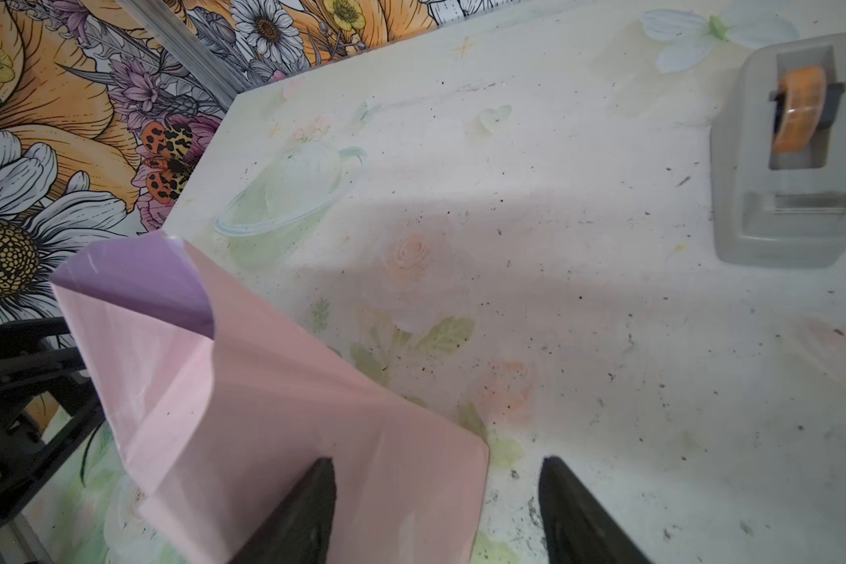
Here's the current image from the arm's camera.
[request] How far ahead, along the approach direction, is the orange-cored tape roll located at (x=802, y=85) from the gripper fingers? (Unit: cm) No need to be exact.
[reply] The orange-cored tape roll located at (x=802, y=85) is 14 cm ahead.
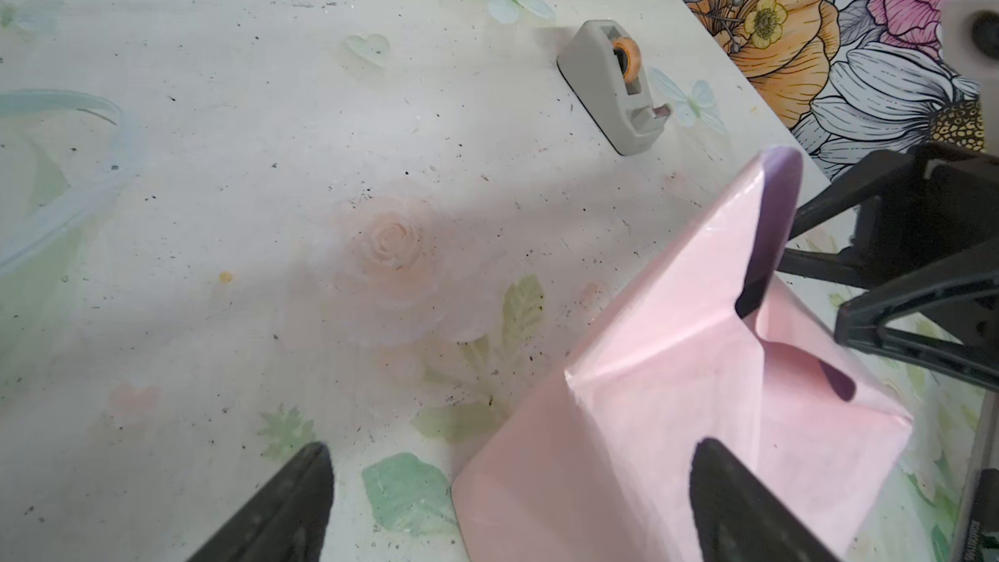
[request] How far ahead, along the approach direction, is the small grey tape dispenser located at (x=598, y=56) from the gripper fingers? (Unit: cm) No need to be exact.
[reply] The small grey tape dispenser located at (x=598, y=56) is 36 cm ahead.
